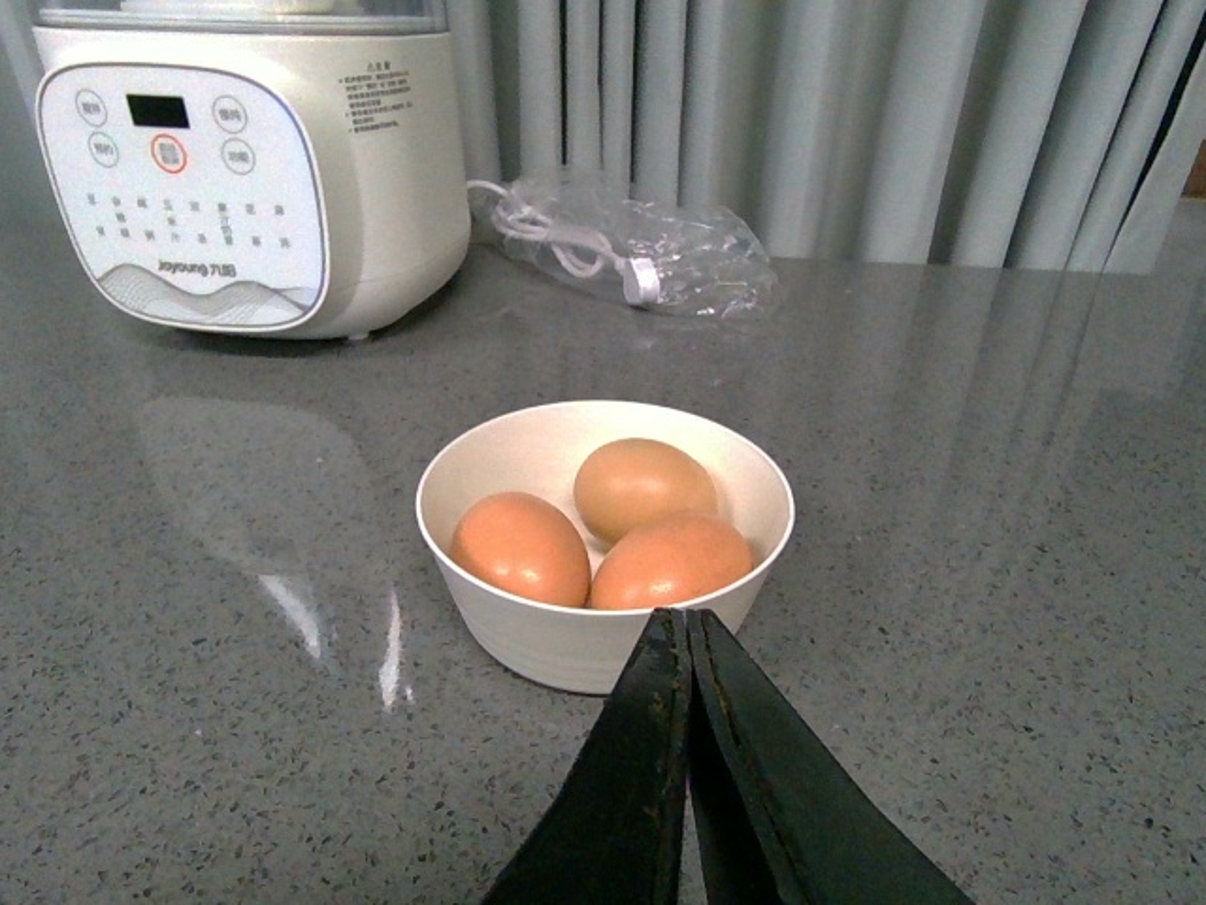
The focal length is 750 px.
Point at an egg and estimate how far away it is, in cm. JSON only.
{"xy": [517, 542], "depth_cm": 22.3}
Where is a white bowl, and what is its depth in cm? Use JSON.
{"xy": [530, 451], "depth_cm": 28.0}
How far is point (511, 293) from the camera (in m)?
0.54
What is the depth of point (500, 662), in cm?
23.0
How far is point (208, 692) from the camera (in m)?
0.22
